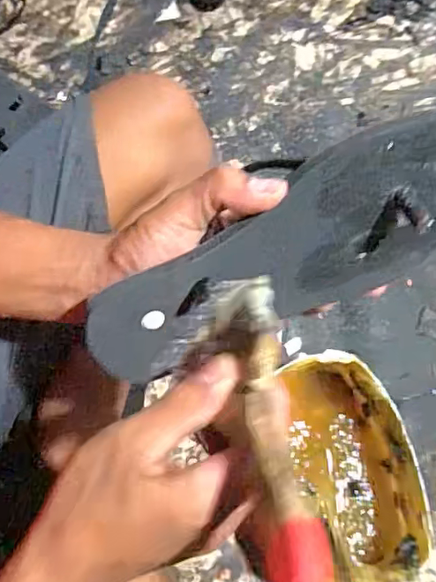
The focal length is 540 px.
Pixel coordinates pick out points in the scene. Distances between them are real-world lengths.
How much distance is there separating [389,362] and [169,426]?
40.1 cm

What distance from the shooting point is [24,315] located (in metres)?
0.336

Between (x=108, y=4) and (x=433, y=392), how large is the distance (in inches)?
24.38

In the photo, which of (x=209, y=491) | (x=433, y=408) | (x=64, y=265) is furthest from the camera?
(x=433, y=408)

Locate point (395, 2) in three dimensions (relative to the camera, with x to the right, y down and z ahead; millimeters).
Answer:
(241, -399, 746)

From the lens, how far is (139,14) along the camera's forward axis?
0.689 meters

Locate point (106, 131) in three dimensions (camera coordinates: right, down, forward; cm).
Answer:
(-8.8, -12.5, 40.8)

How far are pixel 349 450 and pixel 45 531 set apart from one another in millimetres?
364

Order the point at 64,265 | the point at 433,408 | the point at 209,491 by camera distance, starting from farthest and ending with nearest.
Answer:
the point at 433,408
the point at 64,265
the point at 209,491

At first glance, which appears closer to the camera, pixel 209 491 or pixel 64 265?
pixel 209 491

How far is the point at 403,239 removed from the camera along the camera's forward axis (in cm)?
65.3

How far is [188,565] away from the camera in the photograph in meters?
0.532

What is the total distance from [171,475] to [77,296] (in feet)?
0.403

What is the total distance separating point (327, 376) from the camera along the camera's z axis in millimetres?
561

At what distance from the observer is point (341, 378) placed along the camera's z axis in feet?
1.807

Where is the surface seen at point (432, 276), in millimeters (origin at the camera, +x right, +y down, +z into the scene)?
(241, -19, 646)

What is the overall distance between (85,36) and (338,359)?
51.0 cm

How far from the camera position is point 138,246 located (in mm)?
304

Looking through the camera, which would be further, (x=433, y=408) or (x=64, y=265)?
(x=433, y=408)

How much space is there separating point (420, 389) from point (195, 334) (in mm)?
370

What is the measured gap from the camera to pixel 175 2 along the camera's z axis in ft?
2.297

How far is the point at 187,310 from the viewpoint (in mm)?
310
